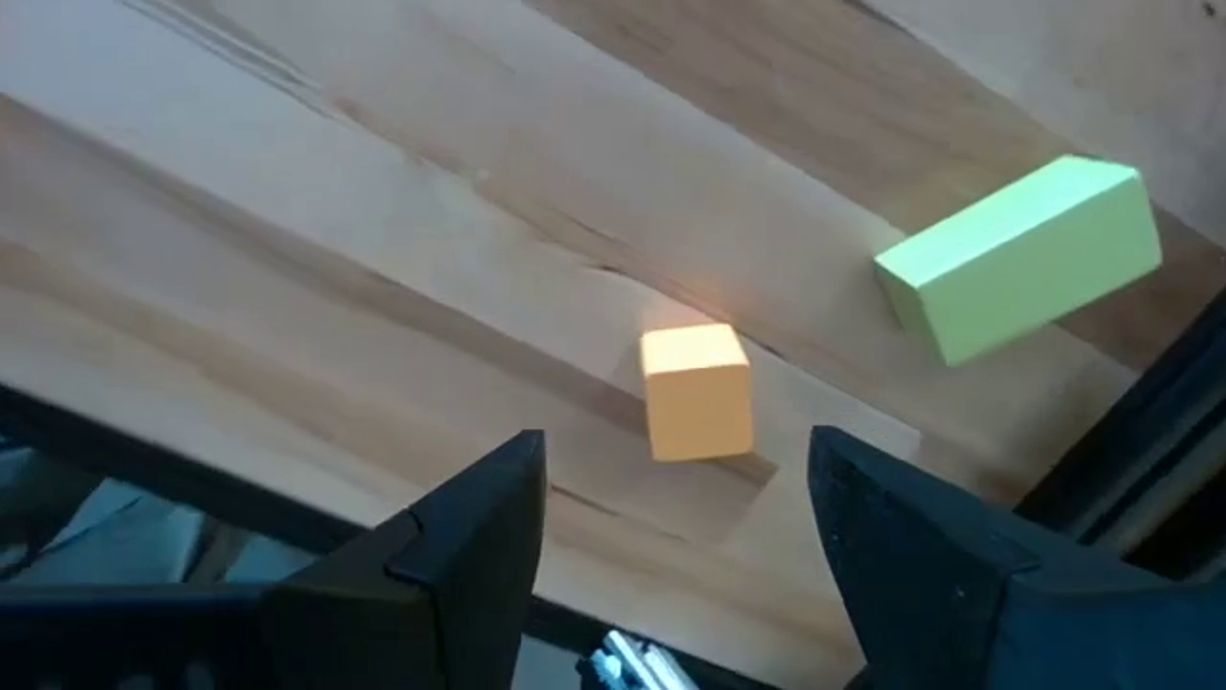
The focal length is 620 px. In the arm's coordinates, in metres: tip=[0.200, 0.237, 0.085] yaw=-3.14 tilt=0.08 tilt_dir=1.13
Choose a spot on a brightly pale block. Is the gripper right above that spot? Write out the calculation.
Brightly pale block: at (696, 363)
Where the gripper would land: (671, 281)
Gap right in the image ≈ 0.007 m
Gap up in the image ≈ -0.014 m
Image right, in the arm's axes = (cos(yaw), sin(yaw)) = (cos(-3.14), sin(-3.14)) = (-1.000, -0.002)
Image up, in the arm's axes = (-sin(yaw), cos(yaw)) = (0.002, -1.000)
Move = gap right × image right + gap up × image up = 0.007 × (-1.000, -0.002) + (-0.014) × (0.002, -1.000) = (-0.007, 0.014) m
New position = tip + move = (0.200, 0.237) + (-0.007, 0.014) = (0.193, 0.251) m
Distance to move = √((-0.007)² + 0.014²) = 0.016 m
Lined up (within 0.02 m)? 0.016 < 0.02, so yes
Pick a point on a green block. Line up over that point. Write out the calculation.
Green block: at (1020, 259)
Where the gripper would land: (671, 281)
Gap right in the image ≈ 0.090 m
Gap up in the image ≈ 0.016 m
Image right, in the arm's axes = (cos(yaw), sin(yaw)) = (cos(-3.14), sin(-3.14)) = (-1.000, -0.002)
Image up, in the arm's axes = (-sin(yaw), cos(yaw)) = (0.002, -1.000)
Move = gap right × image right + gap up × image up = 0.090 × (-1.000, -0.002) + 0.016 × (0.002, -1.000) = (-0.090, -0.016) m
New position = tip + move = (0.200, 0.237) + (-0.090, -0.016) = (0.110, 0.221) m
Distance to move = √((-0.090)² + (-0.016)²) = 0.091 m
Lined up before the move (within 0.02 m)? 0.091 ≥ 0.02, so no
